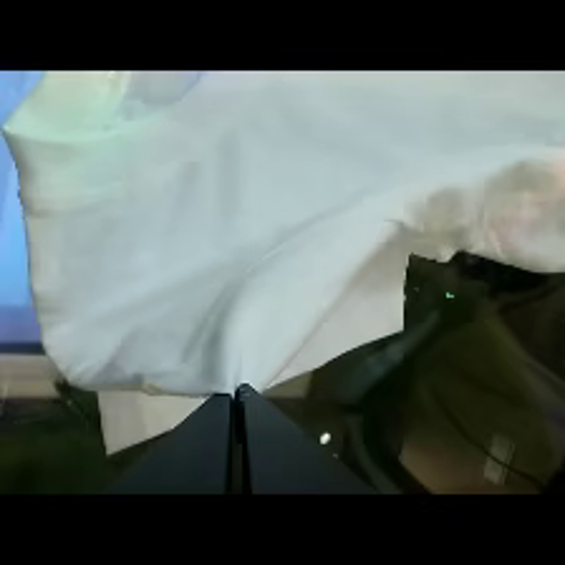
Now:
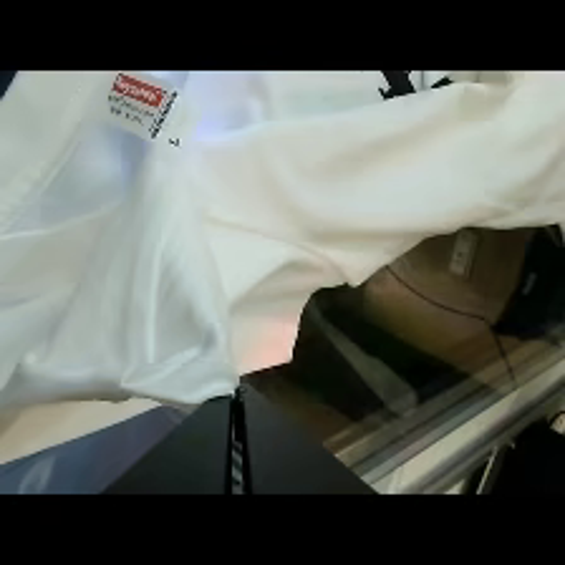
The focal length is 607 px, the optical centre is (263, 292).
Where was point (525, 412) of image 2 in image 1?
out of view
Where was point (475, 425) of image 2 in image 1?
out of view
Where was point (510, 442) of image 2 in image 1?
out of view
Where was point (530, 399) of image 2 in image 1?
out of view
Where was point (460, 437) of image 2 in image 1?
out of view
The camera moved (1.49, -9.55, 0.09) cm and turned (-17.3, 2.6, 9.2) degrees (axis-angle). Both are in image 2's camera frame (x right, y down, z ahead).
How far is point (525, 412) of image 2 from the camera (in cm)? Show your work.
Match in image 1: out of view, so can't triangulate
Depth: about 70.4 cm
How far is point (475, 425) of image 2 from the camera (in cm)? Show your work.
Match in image 1: out of view, so can't triangulate
Depth: about 61.2 cm
